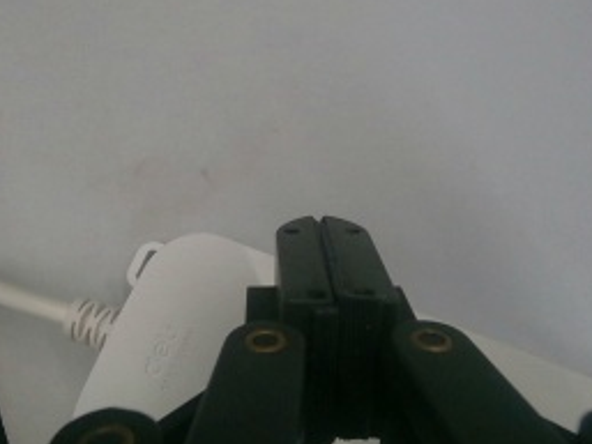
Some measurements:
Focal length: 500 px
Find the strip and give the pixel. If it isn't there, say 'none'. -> (x=173, y=316)
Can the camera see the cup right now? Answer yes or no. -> no
